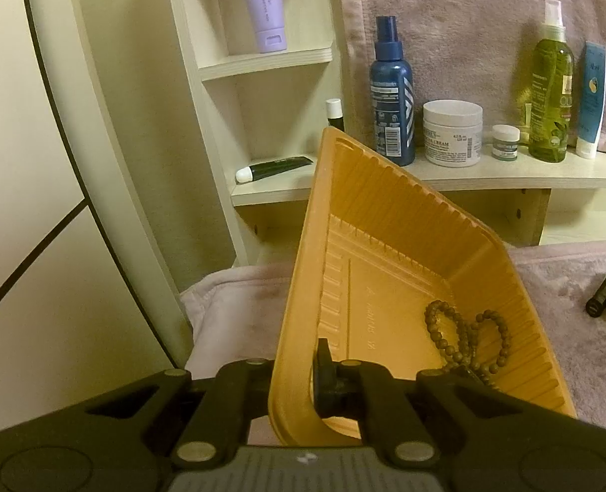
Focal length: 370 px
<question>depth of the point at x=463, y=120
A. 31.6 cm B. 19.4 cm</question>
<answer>A</answer>
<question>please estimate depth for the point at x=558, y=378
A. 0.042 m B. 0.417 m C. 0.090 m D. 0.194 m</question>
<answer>D</answer>
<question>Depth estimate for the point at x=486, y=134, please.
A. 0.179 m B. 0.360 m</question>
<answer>B</answer>
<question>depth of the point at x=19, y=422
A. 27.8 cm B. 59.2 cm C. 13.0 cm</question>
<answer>A</answer>
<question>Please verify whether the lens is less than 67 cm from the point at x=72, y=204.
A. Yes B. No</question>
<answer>A</answer>
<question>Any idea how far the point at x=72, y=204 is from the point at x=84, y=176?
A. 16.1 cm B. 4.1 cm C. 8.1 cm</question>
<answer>B</answer>
